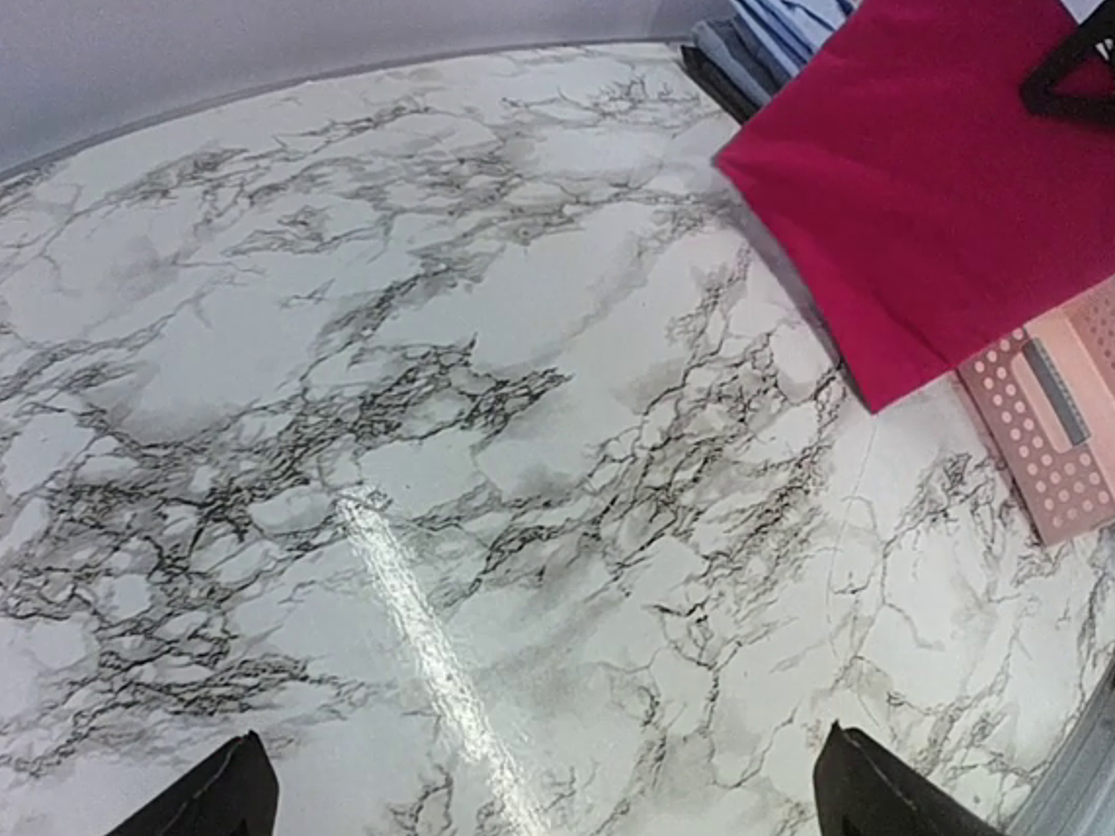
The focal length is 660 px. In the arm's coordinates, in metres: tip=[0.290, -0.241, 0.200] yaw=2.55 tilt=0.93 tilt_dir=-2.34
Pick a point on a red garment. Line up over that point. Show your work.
Red garment: pixel (938, 211)
Going straight down, the gripper lands at: (446, 766)
Error right in the picture ≈ 0.261 m
Error up in the picture ≈ 0.273 m
Picture right, in the arm's axes = (cos(yaw), sin(yaw)) = (cos(2.55), sin(2.55)) = (-0.830, 0.558)
Picture up, in the arm's axes = (-sin(yaw), cos(yaw)) = (-0.558, -0.830)
Move = error right × picture right + error up × picture up = 0.261 × (-0.830, 0.558) + 0.273 × (-0.558, -0.830) = (-0.369, -0.081) m
Target = tip + move = (0.290, -0.241) + (-0.369, -0.081) = (-0.079, -0.322) m
Length of the move = √((-0.369)² + (-0.081)²) = 0.378 m
Lined up before the move (within 0.02 m)? 0.378 ≥ 0.02, so no
